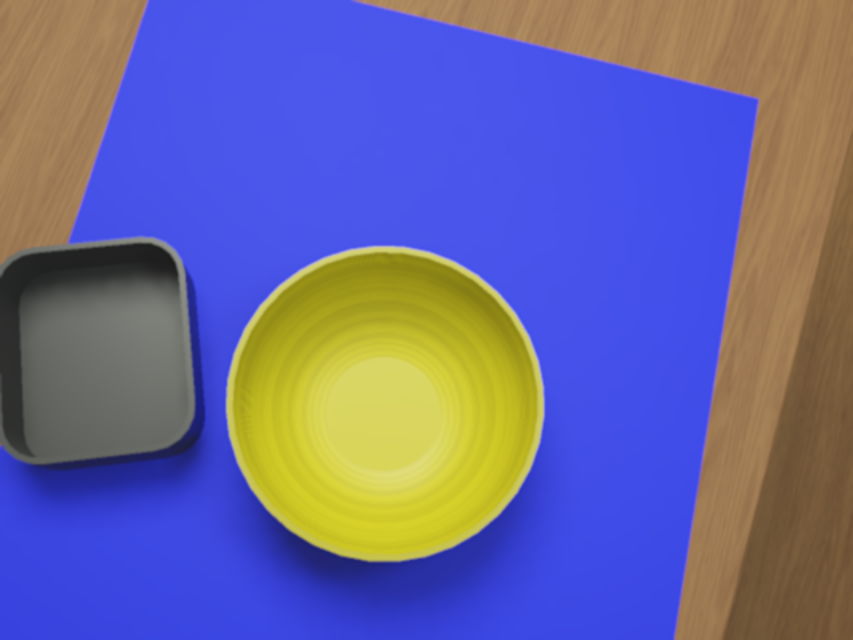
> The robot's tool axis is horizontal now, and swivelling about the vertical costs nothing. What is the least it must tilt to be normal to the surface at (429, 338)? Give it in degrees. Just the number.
52
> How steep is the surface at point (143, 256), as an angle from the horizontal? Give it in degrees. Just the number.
89
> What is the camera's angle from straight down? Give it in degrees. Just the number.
14
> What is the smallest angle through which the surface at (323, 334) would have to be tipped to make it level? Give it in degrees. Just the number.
44
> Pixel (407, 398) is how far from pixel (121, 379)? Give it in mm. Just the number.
155
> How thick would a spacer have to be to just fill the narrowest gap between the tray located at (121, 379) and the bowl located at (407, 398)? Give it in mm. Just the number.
22
